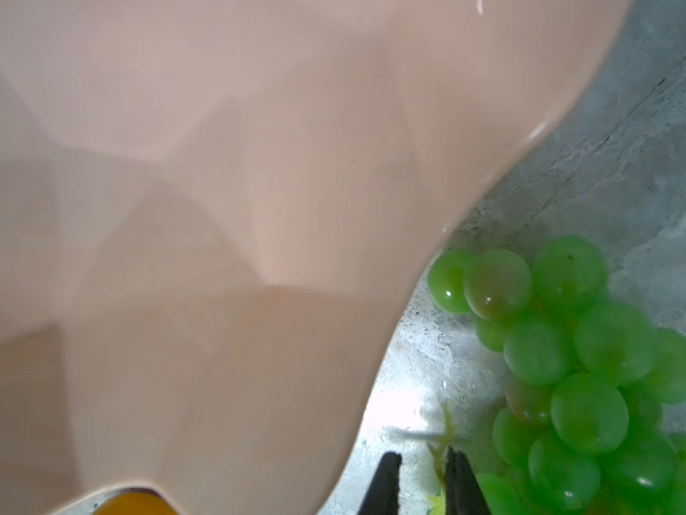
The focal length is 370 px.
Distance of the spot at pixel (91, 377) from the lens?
The spot at pixel (91, 377) sits about 4.1 inches away.
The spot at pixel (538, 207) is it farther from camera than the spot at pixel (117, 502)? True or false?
false
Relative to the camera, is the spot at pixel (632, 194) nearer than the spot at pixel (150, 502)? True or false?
true
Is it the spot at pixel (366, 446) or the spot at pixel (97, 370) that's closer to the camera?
Looks like the spot at pixel (97, 370).
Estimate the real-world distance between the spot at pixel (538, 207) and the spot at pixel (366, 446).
Somewhere around 4.0 inches.
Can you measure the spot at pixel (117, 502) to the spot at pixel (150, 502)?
They're about 0.4 inches apart.
